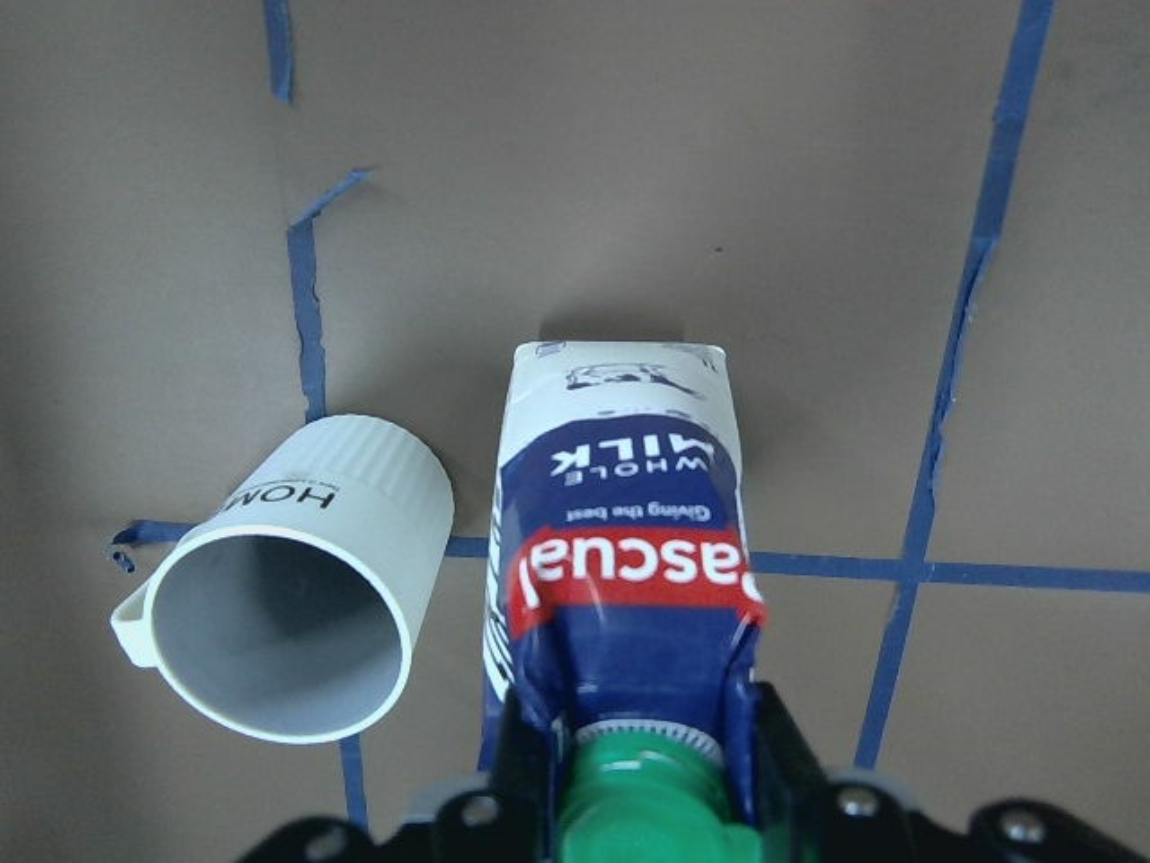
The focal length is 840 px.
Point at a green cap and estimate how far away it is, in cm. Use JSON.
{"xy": [644, 799], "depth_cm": 13.4}
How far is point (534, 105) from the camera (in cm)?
28.0
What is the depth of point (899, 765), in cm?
38.5
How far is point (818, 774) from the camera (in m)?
0.122
